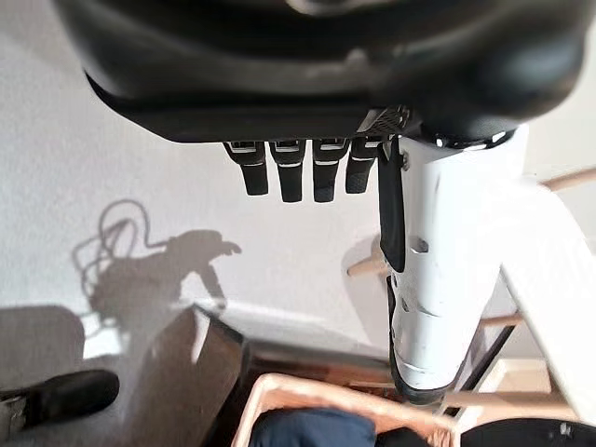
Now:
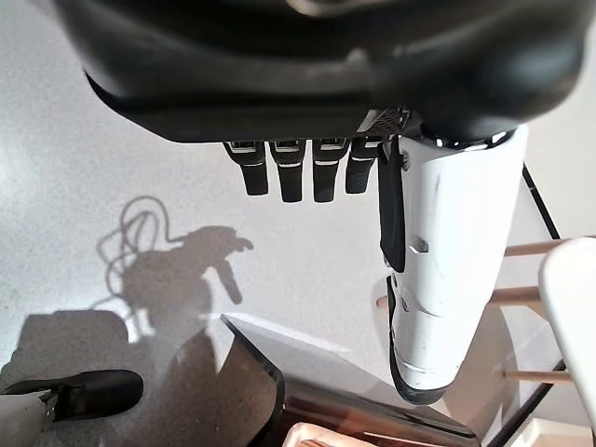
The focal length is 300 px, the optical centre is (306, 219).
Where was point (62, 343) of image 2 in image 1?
[26, 351]
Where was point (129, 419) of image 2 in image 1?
[108, 416]
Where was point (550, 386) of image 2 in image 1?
[512, 328]
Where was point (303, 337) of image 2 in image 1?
[278, 314]
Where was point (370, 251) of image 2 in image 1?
[336, 225]
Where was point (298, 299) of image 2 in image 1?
[270, 278]
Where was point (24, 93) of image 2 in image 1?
out of view
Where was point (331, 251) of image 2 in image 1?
[298, 229]
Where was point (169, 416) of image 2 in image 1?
[151, 407]
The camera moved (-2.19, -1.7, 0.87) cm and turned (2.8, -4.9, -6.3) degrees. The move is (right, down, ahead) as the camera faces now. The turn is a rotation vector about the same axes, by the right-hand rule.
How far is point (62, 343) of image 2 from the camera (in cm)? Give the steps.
Same point in image 1: (26, 351)
Lens distortion: small
With the camera's turn undone = (26, 351) rotated by (-2.8, 4.9, 6.3) degrees = (53, 330)
Parallax in y = 330 − 343 = -13 px
Pixels from centre = 330 − 219 = 111 px
Depth = (focal length × move down − pixels from centre × move ahead) ÷ parallax = (300 × (-1.7) − 111 × 0.87) ÷ (-13) = (-510 − 96.57) ÷ (-13) = -606.57 ÷ (-13) = 46.7 cm
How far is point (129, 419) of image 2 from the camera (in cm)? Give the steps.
Same point in image 1: (108, 416)
Lens distortion: small
With the camera's turn undone = (108, 416) rotated by (-2.8, 4.9, 6.3) degrees = (117, 405)
Parallax in y = 405 − 419 = -14 px
Pixels from centre = 405 − 219 = 186 px
Depth = (focal length × move down − pixels from centre × move ahead) ÷ parallax = (300 × (-1.7) − 186 × 0.87) ÷ (-14) = (-510 − 161.82) ÷ (-14) = -671.82 ÷ (-14) = 48.0 cm
